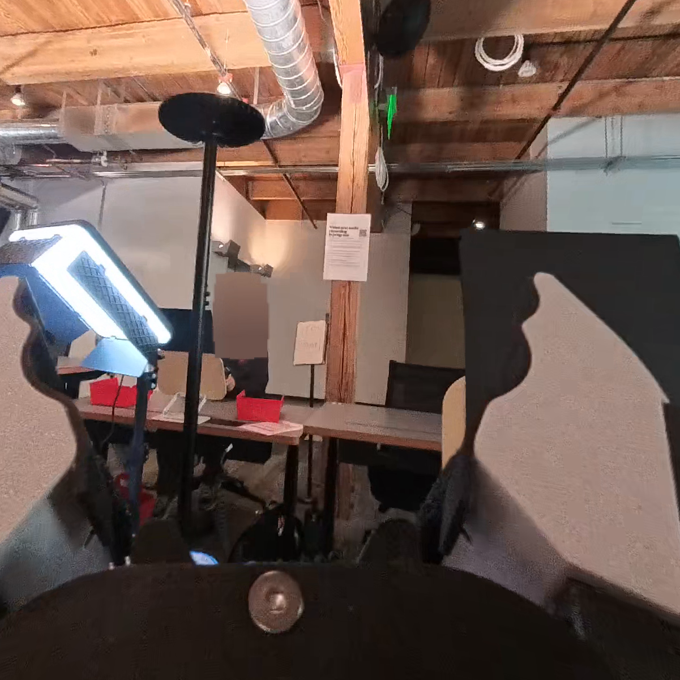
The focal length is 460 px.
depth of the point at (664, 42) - 353.1 centimetres
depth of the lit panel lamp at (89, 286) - 62.8 centimetres
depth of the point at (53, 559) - 6.3 centimetres
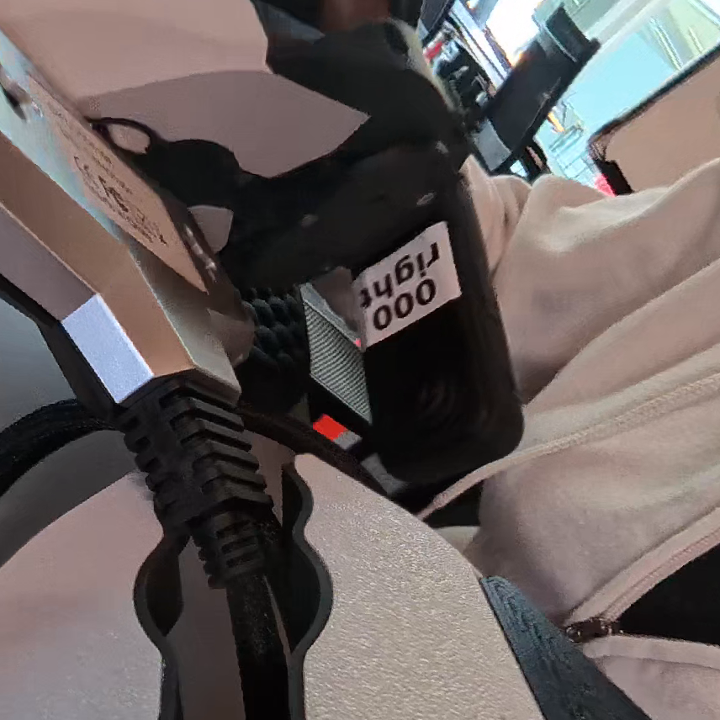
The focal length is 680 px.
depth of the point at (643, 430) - 30.0 centimetres
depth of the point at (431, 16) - 351.2 centimetres
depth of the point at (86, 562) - 8.7 centimetres
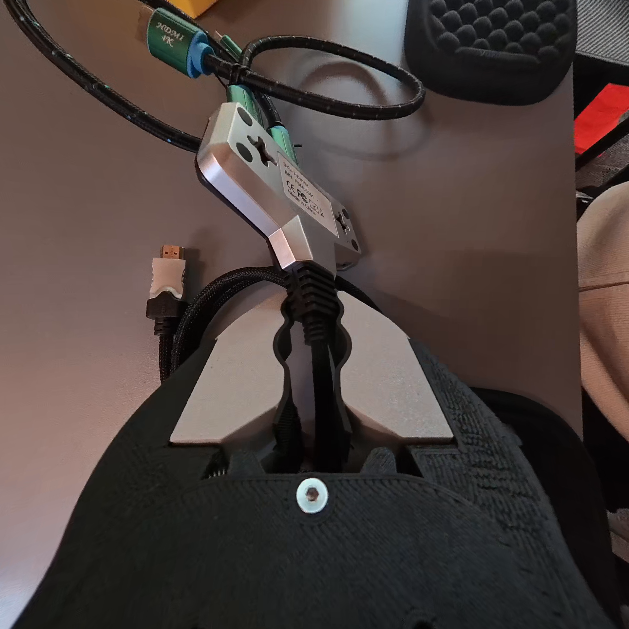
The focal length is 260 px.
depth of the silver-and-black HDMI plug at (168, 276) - 16.1 centimetres
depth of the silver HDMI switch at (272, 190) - 10.1 centimetres
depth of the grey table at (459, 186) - 18.9 centimetres
